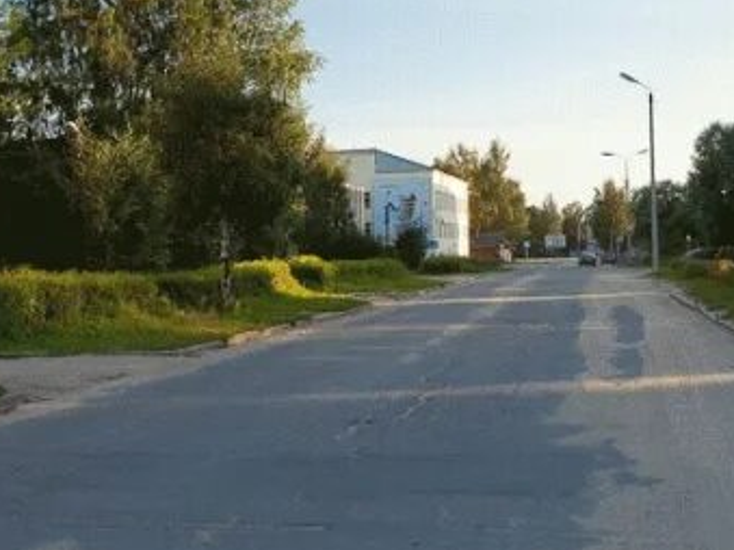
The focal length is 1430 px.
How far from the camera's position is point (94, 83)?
54.8 m

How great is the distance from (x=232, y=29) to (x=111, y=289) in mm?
31127

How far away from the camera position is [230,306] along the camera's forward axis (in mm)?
32456

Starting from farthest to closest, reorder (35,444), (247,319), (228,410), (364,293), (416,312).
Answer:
1. (364,293)
2. (416,312)
3. (247,319)
4. (228,410)
5. (35,444)

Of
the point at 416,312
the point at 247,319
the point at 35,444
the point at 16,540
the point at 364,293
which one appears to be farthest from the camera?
the point at 364,293

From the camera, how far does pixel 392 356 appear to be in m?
21.9

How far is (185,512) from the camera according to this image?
895 centimetres

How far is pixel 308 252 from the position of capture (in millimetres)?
68408

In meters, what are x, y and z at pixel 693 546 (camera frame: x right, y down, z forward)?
(1.75, 1.45, 7.96)

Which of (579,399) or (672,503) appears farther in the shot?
(579,399)

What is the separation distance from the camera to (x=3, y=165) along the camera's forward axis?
5264 cm

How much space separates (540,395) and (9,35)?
43639 millimetres

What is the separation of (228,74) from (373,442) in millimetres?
21670

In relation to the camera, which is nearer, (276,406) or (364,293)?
(276,406)

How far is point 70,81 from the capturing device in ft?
180

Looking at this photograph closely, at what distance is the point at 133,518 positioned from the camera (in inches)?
345

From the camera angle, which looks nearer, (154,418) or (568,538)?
(568,538)

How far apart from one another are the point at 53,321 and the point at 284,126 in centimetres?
998

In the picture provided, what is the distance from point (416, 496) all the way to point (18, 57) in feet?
160

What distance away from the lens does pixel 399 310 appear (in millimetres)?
39578

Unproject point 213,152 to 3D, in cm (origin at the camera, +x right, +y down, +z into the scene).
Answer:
(-351, -279, 3233)

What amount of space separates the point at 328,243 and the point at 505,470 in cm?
5984

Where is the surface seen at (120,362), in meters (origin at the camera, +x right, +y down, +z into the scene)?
(-3.65, 1.29, 21.12)
